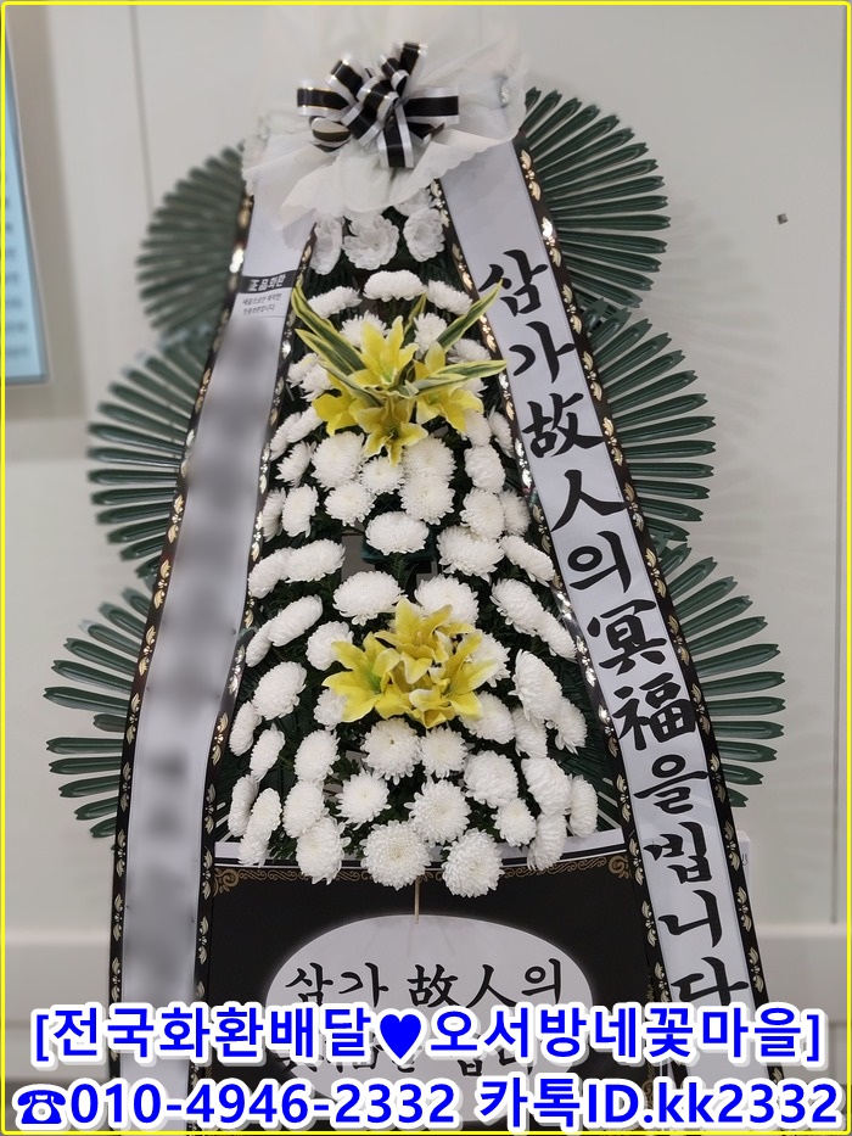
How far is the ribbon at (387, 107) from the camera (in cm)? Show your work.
Edges: (296, 107), (459, 107)
True span ≈ 22.5 cm
Span in the image = 459 − 296 = 163 px
Focal length ≈ 850 px
Depth = focal length × true span / span in the image = 850 × 22.5 / 163 = 117.3 cm
